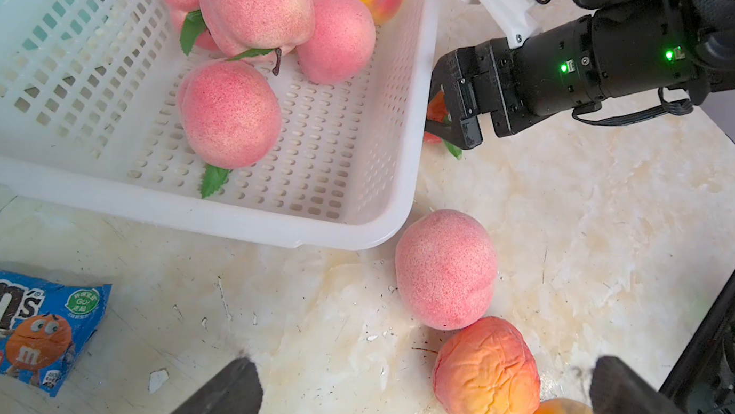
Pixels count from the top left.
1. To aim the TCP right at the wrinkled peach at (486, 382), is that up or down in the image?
down
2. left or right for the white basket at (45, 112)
left
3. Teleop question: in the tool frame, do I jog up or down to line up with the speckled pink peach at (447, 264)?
down
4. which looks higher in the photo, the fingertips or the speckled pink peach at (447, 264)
the speckled pink peach at (447, 264)
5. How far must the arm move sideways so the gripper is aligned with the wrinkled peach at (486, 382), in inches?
1.7 inches to the right
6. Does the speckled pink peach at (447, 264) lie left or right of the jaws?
right
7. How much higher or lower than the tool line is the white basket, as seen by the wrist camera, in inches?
0.8 inches up
